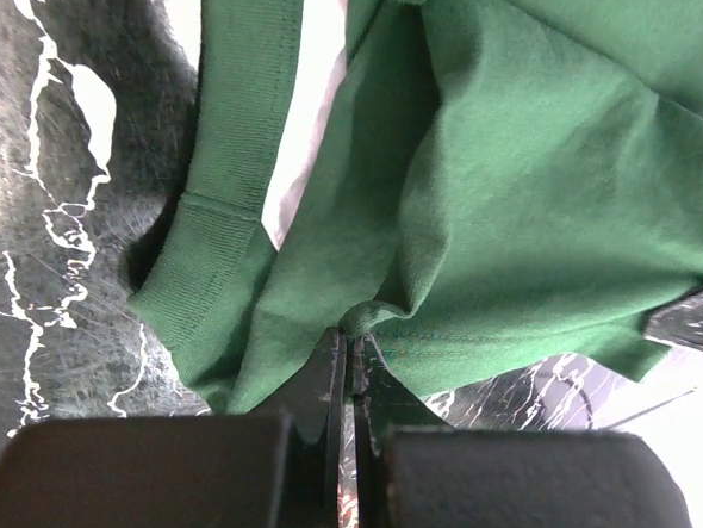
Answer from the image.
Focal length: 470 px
Question: Quick one: depth of pixel (156,49)?
Answer: Estimated at 11.7 centimeters.

Question: which one closer to camera, pixel (630,310) or pixel (340,147)?
Answer: Pixel (340,147) is in front.

Question: closer one? pixel (362,316) / pixel (394,166)
Answer: The closer one is pixel (362,316).

Question: What depth does the camera see pixel (290,241) at?
Answer: Roughly 16.5 centimeters from the viewpoint.

Question: depth of pixel (385,115)
Answer: Close to 15.3 centimeters.

Question: Say how far pixel (290,241) is from pixel (156,49).
Answer: I'd say 7.1 centimeters.

